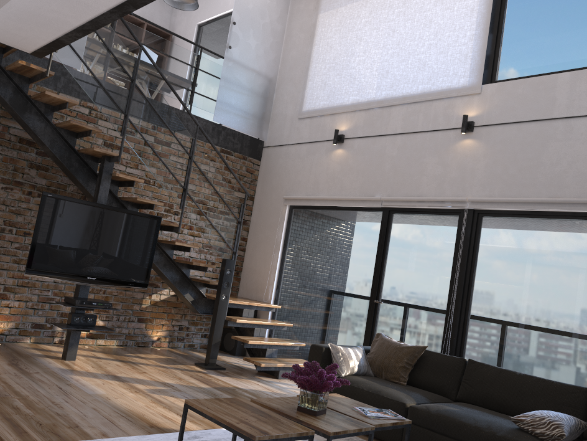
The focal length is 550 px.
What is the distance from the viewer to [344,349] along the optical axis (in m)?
4.76

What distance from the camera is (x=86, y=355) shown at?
5635mm

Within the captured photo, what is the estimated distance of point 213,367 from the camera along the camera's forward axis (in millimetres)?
5991

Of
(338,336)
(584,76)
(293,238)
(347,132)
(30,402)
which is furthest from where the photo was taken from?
(293,238)

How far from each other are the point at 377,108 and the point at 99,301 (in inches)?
145

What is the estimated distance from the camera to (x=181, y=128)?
581 centimetres

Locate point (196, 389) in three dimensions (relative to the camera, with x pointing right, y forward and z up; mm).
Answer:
(-865, 4925, -1510)

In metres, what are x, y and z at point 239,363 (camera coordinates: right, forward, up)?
(-0.66, 6.63, -1.72)

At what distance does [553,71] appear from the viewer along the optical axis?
5.06 m

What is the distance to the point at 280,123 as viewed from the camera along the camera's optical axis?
7.65 meters

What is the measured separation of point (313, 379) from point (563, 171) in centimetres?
303

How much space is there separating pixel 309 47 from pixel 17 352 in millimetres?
5119

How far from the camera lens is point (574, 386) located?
397cm

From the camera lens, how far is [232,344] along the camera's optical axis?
721cm

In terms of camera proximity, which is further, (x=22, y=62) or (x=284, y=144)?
(x=284, y=144)

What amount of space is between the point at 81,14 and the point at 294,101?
4014 millimetres

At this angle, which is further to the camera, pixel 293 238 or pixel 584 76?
pixel 293 238

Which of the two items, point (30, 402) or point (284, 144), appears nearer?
point (30, 402)

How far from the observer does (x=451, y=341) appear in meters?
5.24

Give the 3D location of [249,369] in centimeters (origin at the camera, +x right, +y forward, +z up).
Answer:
(-51, 632, -171)

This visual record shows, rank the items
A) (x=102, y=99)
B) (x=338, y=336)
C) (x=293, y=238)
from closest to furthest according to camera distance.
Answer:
(x=102, y=99) < (x=338, y=336) < (x=293, y=238)

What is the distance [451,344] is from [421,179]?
171cm

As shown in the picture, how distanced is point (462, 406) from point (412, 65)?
12.2 ft
